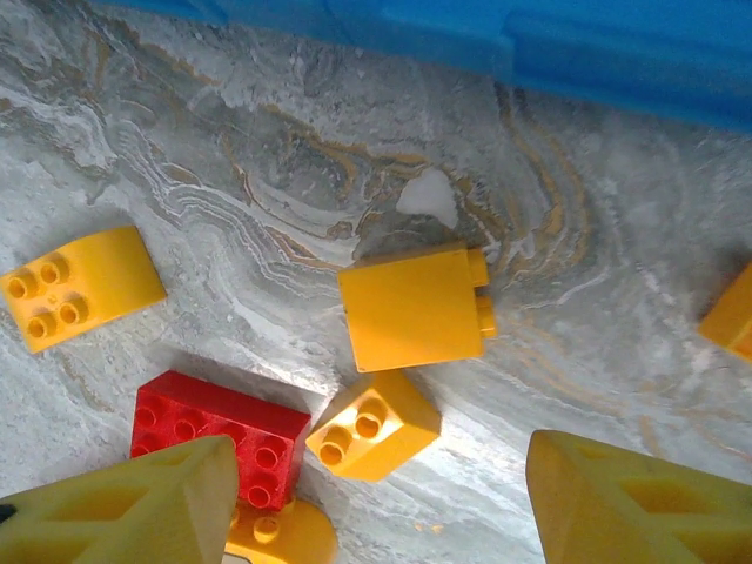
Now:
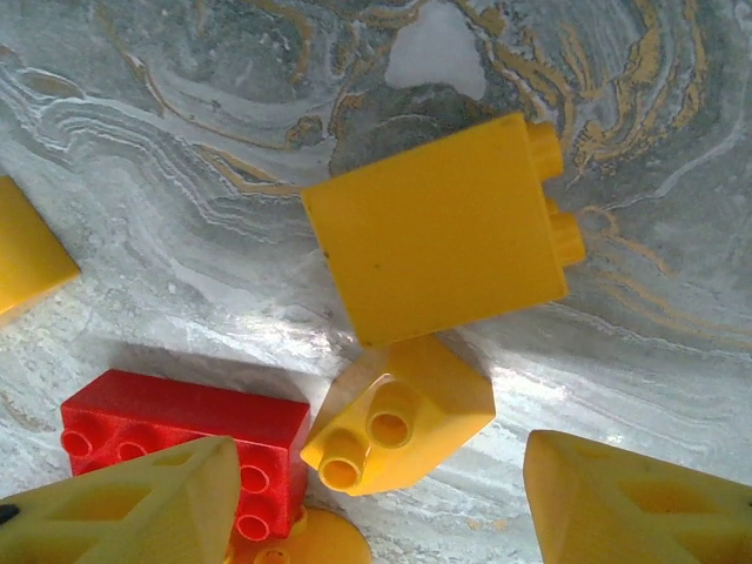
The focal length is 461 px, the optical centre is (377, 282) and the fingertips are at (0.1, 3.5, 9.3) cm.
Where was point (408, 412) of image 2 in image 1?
[382, 419]
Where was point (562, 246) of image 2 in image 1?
[484, 327]
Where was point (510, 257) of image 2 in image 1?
[453, 329]
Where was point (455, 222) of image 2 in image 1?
[423, 303]
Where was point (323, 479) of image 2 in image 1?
[318, 459]
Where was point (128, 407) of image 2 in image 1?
[184, 396]
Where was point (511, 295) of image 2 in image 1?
[451, 351]
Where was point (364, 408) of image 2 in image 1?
[353, 412]
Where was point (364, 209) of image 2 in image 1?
[372, 288]
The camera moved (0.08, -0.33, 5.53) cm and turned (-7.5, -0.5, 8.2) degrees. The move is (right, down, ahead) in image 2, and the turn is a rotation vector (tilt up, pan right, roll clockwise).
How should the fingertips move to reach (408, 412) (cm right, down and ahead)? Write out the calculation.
Match in image 1: (382, 419)
Lens distortion: small
With the camera's turn undone = (382, 419) rotated by (7.5, 0.5, -8.2) degrees = (401, 353)
Disparity in y = 353 − 412 = -59 px
Pixels from centre = 353 − 282 = 71 px
Depth = (focal length × move down − pixels from centre × move ahead) ÷ disparity = (461 × (-0.33) − 71 × 5.53) ÷ (-59) = (-152.13 − 392.63) ÷ (-59) = -544.76 ÷ (-59) = 9.2 cm
Right of the camera = (x − centre x) × depth ÷ focal length = (408 − 377) × 9.2 ÷ 461 = 0.6 cm
Down from the camera = (y − centre y) × depth ÷ focal length = (412 − 282) × 9.2 ÷ 461 = 2.6 cm
From the fingertips = (right, down, depth) − fingertips = (0.6, 2.6, 9.2) − (0.1, 3.5, 9.3) = (0.5, -0.9, -0.1) cm
Between the fingers? yes
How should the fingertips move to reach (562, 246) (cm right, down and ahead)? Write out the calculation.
Match in image 1: (484, 327)
Lens distortion: small
With the camera's turn undone = (484, 327) rotated by (7.5, 0.5, -8.2) degrees = (489, 251)
Disparity in x = 489 − 562 = -73 px
Pixels from centre = 489 − 377 = 112 px
Depth = (focal length × move right − pixels from centre × move ahead) ÷ disparity = (461 × 0.08 − 112 × 5.53) ÷ (-73) = (36.88 − 619.36) ÷ (-73) = -582.48 ÷ (-73) = 8.0 cm
Right of the camera = (x − centre x) × depth ÷ focal length = (562 − 377) × 8.0 ÷ 461 = 3.2 cm
Down from the camera = (y − centre y) × depth ÷ focal length = (246 − 282) × 8.0 ÷ 461 = -0.6 cm
From the fingertips = (right, down, depth) − fingertips = (3.2, -0.6, 8.0) − (0.1, 3.5, 9.3) = (3.1, -4.1, -1.3) cm
Between the fingers? no
